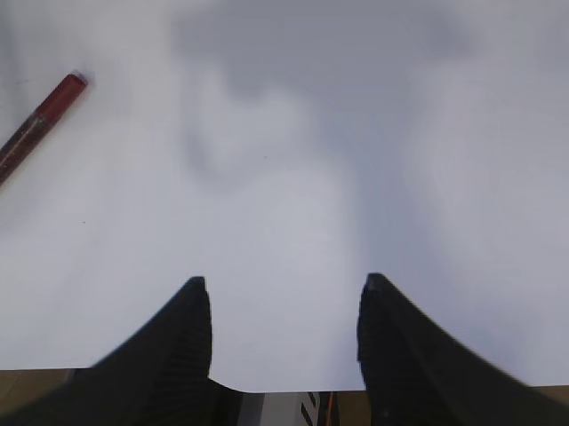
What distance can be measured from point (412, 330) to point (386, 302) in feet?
0.041

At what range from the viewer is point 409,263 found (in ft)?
0.976

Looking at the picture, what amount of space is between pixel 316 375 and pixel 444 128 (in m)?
0.197

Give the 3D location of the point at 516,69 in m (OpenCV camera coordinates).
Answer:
(0.138, -0.076, 0.264)

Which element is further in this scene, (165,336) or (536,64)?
(536,64)

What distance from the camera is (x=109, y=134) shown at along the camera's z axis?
11.35 inches

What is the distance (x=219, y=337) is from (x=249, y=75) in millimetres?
186

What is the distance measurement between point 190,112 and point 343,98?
98mm

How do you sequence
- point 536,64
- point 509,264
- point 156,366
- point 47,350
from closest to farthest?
1. point 156,366
2. point 536,64
3. point 509,264
4. point 47,350

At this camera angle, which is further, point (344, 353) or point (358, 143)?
point (344, 353)

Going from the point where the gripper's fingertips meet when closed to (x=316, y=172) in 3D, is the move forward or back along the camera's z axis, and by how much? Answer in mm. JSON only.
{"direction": "forward", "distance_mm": 165}

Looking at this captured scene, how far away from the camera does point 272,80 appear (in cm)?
27.4

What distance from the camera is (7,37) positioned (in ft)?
0.912

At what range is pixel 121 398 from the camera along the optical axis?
0.066m

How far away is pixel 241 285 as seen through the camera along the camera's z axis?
308 millimetres

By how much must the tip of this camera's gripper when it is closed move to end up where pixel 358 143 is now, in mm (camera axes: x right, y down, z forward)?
(48, -59, 159)

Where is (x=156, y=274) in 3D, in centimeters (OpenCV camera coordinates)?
(-9.2, 5.6, 31.0)

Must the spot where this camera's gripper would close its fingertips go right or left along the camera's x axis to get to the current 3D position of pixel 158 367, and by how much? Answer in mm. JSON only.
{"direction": "left", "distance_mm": 21}

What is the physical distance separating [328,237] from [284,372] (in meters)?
0.109

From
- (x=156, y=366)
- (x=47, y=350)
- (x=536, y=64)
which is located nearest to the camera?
(x=156, y=366)

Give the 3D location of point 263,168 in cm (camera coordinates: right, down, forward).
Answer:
(-1.5, -1.8, 28.7)

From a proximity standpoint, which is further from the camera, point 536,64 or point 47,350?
point 47,350

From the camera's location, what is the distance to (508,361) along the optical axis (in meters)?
0.311

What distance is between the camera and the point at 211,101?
0.279 meters

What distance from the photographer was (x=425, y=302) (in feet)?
0.996

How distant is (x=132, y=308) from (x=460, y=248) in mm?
234

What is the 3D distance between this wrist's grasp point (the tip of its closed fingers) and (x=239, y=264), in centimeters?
18.8
